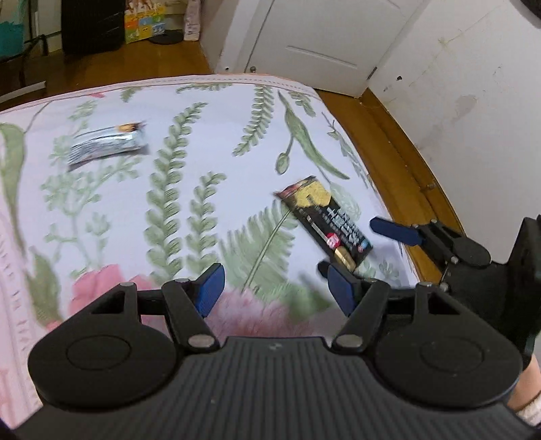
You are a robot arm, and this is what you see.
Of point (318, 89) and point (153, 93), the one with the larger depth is point (318, 89).
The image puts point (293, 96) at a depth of 42 cm.
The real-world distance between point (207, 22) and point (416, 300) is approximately 158 cm.
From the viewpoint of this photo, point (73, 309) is 15 cm away.
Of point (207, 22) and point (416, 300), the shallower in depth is point (416, 300).
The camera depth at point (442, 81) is 103 cm.
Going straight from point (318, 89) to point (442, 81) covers 77 cm.
